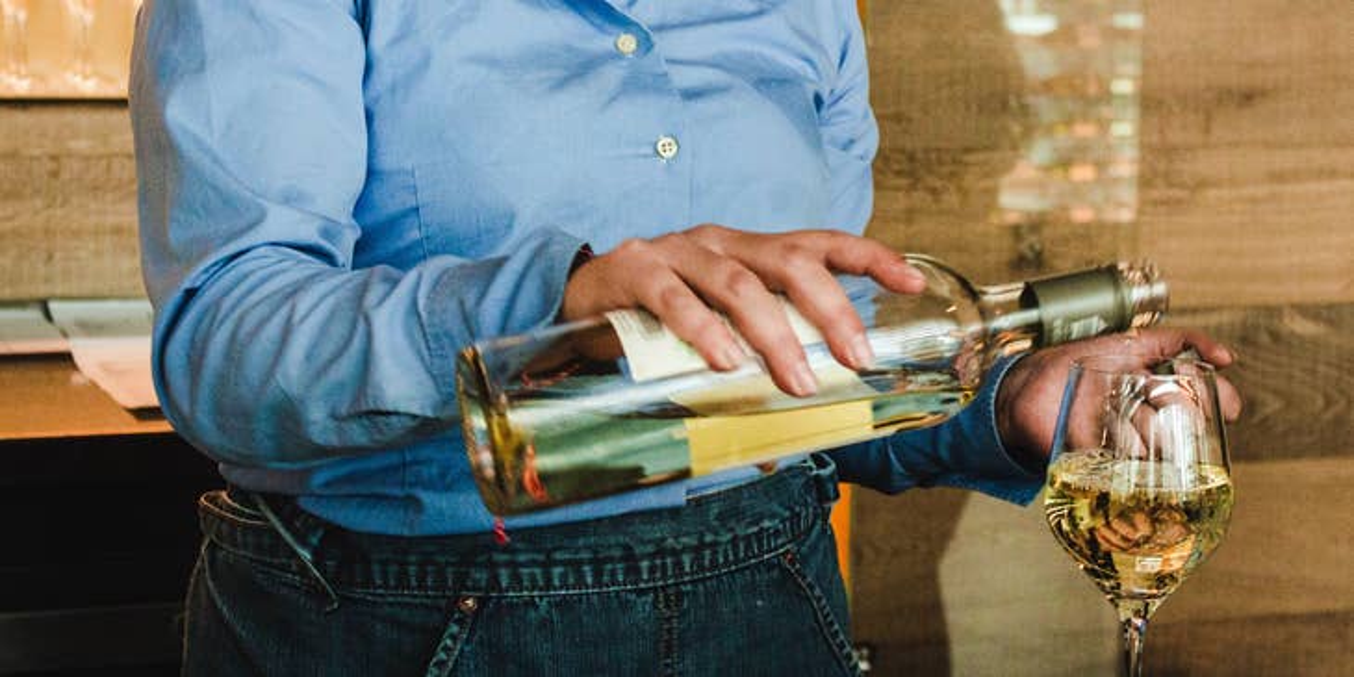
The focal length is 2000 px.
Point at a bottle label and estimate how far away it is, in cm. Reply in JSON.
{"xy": [740, 383], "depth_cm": 83.9}
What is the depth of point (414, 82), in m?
1.031
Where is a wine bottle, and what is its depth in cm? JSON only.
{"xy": [740, 416], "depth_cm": 85.9}
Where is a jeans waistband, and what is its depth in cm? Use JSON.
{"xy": [533, 549], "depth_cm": 102.8}
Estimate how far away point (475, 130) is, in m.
1.035
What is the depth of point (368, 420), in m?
0.867
